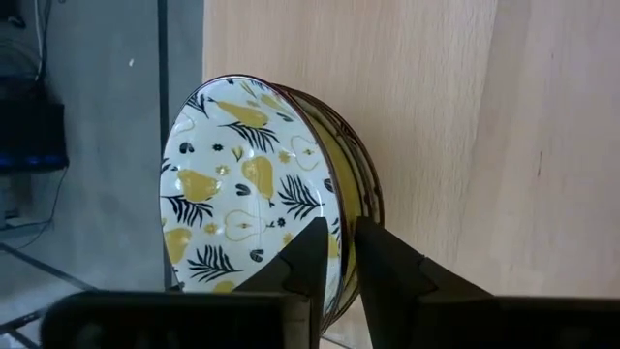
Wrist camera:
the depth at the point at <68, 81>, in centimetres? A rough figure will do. 198 cm
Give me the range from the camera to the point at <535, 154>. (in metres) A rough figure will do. 0.27 m
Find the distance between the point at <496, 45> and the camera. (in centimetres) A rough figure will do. 27 cm
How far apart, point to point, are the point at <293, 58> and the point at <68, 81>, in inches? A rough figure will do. 95 in
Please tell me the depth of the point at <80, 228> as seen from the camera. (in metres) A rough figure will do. 2.11 m
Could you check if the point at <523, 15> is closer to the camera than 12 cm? no
